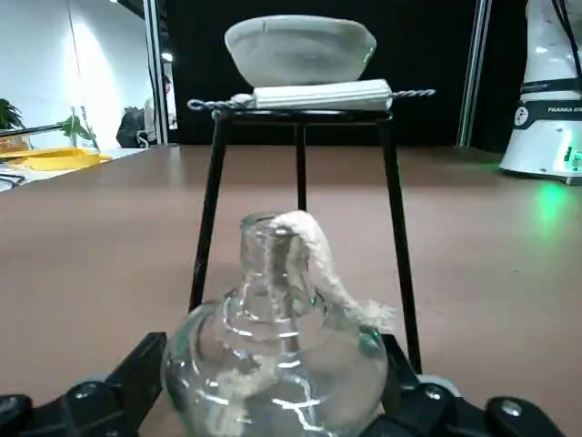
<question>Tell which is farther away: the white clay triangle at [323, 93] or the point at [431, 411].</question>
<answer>the white clay triangle at [323, 93]</answer>
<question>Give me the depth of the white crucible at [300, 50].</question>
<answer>approximately 12.8cm</answer>
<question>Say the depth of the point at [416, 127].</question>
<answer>approximately 133.1cm</answer>
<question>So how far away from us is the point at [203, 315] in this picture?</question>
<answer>approximately 13.0cm</answer>
